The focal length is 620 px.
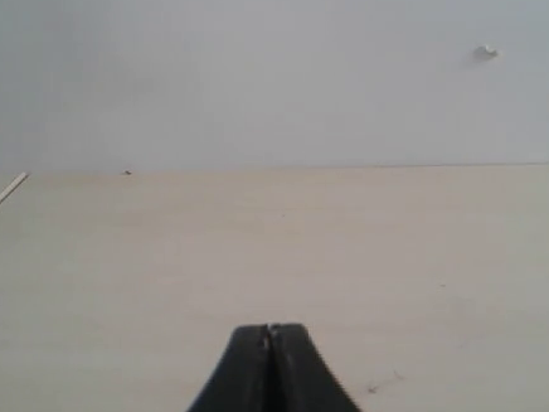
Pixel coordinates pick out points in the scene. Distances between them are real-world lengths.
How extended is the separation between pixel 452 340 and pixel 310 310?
0.103 metres

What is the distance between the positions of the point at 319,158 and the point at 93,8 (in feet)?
0.913

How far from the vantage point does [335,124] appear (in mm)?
662

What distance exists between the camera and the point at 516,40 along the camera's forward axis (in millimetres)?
605

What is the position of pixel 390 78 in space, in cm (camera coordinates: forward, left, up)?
(63.2, -11.8, 12.9)

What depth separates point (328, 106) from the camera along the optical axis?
65.1 cm

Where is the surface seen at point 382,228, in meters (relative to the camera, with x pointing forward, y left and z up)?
(0.569, -0.099, -0.021)

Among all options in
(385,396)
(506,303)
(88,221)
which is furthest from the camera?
(88,221)

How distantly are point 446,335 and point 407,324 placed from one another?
0.090 ft

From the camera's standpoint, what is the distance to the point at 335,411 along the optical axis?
0.084 metres

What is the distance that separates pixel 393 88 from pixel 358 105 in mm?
39

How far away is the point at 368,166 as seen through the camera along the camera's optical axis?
688mm

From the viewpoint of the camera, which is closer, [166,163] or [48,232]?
[48,232]

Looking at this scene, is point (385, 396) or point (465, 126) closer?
point (385, 396)

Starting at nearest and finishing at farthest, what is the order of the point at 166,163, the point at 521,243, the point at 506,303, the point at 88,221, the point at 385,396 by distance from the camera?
the point at 385,396 < the point at 506,303 < the point at 521,243 < the point at 88,221 < the point at 166,163

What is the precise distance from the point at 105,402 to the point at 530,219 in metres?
0.400

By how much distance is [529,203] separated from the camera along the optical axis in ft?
1.971

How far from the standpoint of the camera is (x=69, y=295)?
1.634 ft

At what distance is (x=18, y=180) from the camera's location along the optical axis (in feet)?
2.299

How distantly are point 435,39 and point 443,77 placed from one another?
0.133ft

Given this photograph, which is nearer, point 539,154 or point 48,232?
point 48,232

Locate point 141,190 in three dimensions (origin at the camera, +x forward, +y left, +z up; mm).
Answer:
(666, 143, 16)

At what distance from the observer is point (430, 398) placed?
0.384 meters
